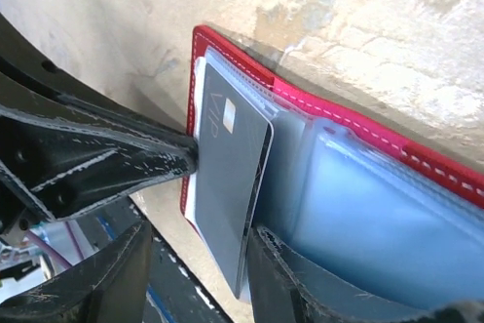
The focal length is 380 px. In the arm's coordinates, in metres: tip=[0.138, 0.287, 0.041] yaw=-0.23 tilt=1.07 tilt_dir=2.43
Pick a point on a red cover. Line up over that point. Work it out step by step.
Red cover: at (469, 184)
Where the gripper would land: (227, 218)
Offset right in the picture ~ 0.075 m
Offset up in the picture ~ 0.043 m
Picture right, in the arm's axes = (cos(yaw), sin(yaw)) = (cos(-0.23), sin(-0.23)) = (0.974, -0.228)
Picture up, in the arm's axes = (-sin(yaw), cos(yaw)) = (0.228, 0.974)
Move = offset right * picture right + offset up * picture up = 0.075 * (0.974, -0.228) + 0.043 * (0.228, 0.974) = (0.083, 0.025) m
New position = tip + move = (0.138, 0.287) + (0.083, 0.025) = (0.221, 0.312) m
Distance to move = sqrt(0.083**2 + 0.025**2) = 0.087 m
Lined up before moving (within 0.02 m)? 0.087 >= 0.02, so no
